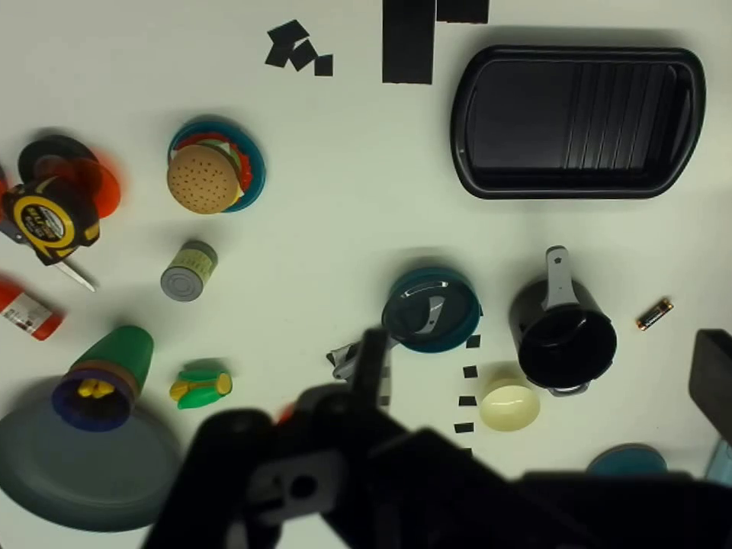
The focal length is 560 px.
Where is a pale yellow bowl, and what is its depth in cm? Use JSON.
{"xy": [510, 401], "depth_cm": 75.4}
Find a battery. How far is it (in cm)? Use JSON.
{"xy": [662, 307], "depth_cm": 70.4}
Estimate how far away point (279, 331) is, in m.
0.700
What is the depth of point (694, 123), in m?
0.575
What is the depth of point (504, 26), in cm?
54.0
